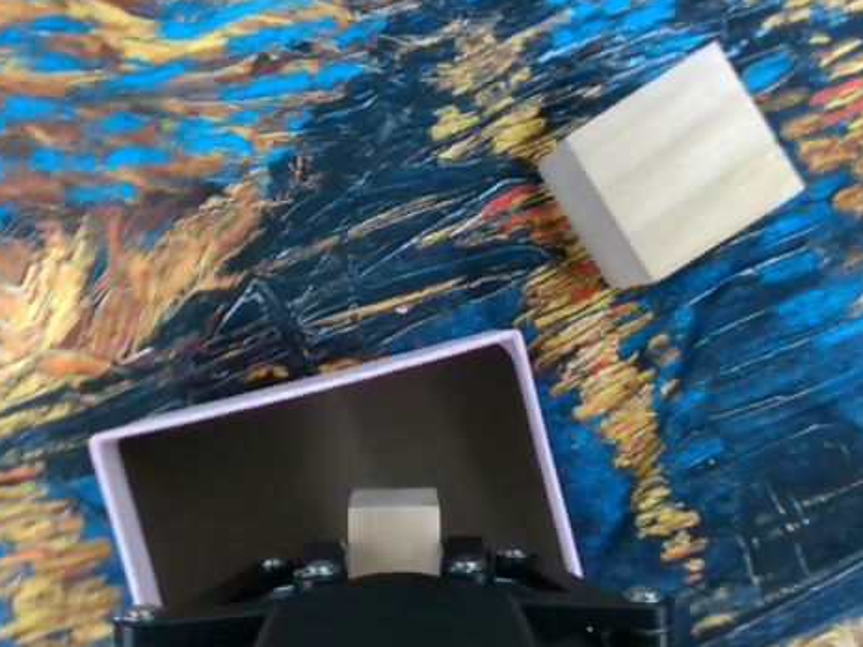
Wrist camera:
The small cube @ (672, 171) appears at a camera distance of 289 mm.
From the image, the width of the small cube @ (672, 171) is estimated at 76 mm.
